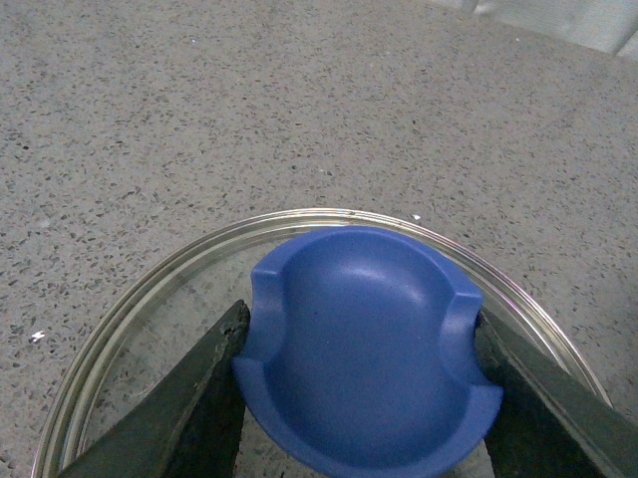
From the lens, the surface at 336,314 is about 3.7 in away.
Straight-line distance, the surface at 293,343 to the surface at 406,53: 10.3 in.
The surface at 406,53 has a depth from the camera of 11.1 in.
